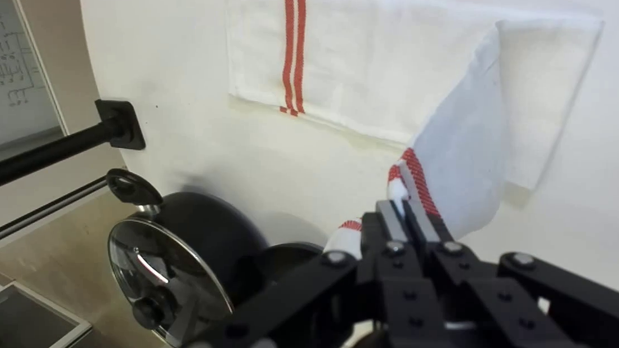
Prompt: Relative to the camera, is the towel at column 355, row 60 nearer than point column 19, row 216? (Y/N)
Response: Y

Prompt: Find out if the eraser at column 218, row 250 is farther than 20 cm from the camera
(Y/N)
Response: no eraser visible

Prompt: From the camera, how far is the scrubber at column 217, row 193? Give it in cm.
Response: scrubber not found

